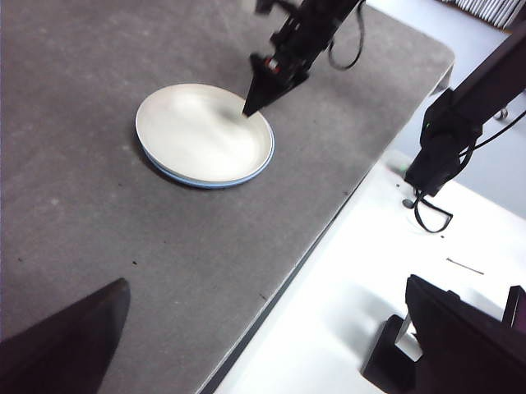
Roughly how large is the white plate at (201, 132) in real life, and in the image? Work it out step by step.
True size ≈ 20.4 cm
Edges: (137, 136), (274, 136)
Size in pixels = 274 − 137 = 137 px
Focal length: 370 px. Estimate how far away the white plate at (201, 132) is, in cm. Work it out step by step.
Depth = focal length × true size ÷ size in pixels = 370 × 20.4 ÷ 137 = 55.1 cm
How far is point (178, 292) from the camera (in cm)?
43.6
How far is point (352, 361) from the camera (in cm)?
42.5
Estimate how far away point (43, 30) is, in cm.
68.1
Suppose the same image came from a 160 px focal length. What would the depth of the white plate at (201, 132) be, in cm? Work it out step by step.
Depth = focal length × true size ÷ size in pixels = 160 × 20.4 ÷ 137 = 23.8 cm
